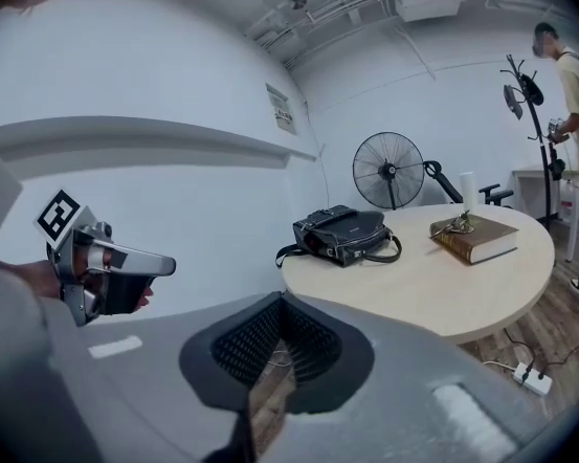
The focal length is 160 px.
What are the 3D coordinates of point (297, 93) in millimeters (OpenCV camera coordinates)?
(138, -1928, 1750)

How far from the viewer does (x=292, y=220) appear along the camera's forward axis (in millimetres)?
1524

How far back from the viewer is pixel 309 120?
6.182 ft

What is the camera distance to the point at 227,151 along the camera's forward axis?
3.182 feet

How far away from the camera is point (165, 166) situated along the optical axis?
64.6 cm

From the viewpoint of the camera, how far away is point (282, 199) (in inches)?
56.08

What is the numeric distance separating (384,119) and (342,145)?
59.7 centimetres

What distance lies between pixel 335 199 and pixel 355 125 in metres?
0.977

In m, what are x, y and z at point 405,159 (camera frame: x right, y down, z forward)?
(1.159, -0.682, 1.271)

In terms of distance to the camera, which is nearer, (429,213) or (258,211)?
(429,213)

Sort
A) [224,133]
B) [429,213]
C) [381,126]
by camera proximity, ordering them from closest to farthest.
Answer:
1. [429,213]
2. [224,133]
3. [381,126]

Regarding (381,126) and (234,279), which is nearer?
(234,279)

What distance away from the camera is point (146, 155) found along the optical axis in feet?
1.831

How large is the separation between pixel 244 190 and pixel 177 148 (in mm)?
519

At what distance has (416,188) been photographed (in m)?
1.318

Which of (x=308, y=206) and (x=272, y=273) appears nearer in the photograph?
(x=272, y=273)

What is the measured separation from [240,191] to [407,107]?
2.061 meters

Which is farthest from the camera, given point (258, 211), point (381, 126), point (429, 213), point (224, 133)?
point (381, 126)

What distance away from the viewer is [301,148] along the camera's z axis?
5.119 ft

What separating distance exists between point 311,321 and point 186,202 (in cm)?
89.1

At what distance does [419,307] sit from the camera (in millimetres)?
209

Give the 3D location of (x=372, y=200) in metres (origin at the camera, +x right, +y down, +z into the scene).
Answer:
(0.843, -0.302, 1.487)

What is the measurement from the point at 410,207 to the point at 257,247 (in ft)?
3.510
